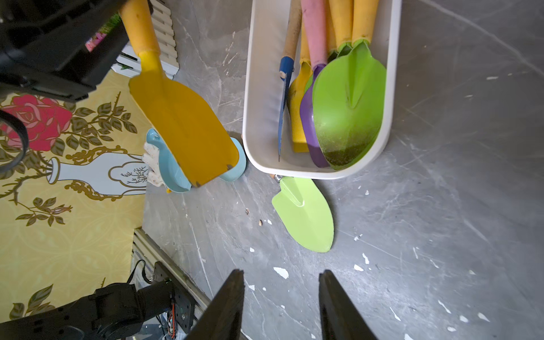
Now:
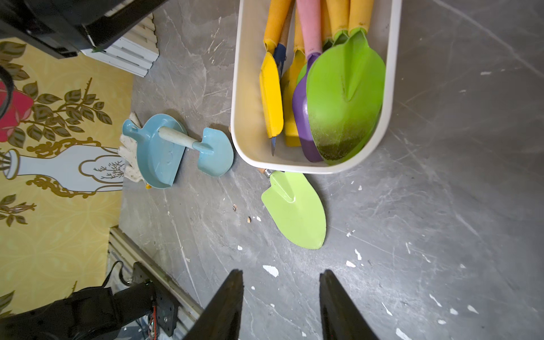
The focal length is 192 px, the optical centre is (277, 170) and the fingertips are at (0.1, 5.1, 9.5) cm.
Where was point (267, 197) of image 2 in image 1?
[278, 201]
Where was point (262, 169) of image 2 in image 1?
[272, 174]
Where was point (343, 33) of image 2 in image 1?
[347, 45]
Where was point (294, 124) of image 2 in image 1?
[302, 131]
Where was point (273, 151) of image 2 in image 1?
[280, 157]
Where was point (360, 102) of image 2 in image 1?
[364, 110]
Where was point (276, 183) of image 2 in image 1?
[286, 188]
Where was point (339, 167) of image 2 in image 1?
[344, 172]
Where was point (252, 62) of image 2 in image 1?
[264, 74]
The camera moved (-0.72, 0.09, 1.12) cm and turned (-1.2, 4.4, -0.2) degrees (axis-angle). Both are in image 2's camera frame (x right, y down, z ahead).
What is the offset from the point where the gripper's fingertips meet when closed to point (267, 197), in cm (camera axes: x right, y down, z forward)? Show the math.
Match in image 1: (278, 201)
Lens distortion: small
With the camera's turn undone = (278, 201) rotated by (1.2, -4.4, 0.2) degrees = (263, 197)
Parallax in x = 263 - 267 = -4 px, too small to triangulate
Depth by eye ≈ 26.6 cm
Right of the camera ≈ -1.3 cm
Down from the camera ≈ 3.5 cm
Offset = (right, down, depth) - fingertips = (-1.3, 3.5, 26.6) - (0.1, 5.1, 9.5) = (-1.4, -1.6, 17.1) cm
Would the fingertips close on that exact spot? no
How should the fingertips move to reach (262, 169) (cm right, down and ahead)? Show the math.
Match in image 1: (272, 174)
Lens distortion: small
With the camera's turn undone = (272, 174) rotated by (1.2, -4.4, 0.2) degrees = (257, 170)
Parallax in x = 257 - 262 = -5 px, too small to triangulate
Depth by eye ≈ 28.3 cm
Right of the camera = (x - centre x) * depth / focal length = (262 - 277) * 28.3 / 192 = -2.2 cm
Down from the camera = (y - centre y) * depth / focal length = (169 - 170) * 28.3 / 192 = -0.1 cm
Offset = (right, down, depth) - fingertips = (-2.2, -0.1, 28.3) - (0.1, 5.1, 9.5) = (-2.3, -5.2, 18.8) cm
Would the fingertips close on that exact spot? no
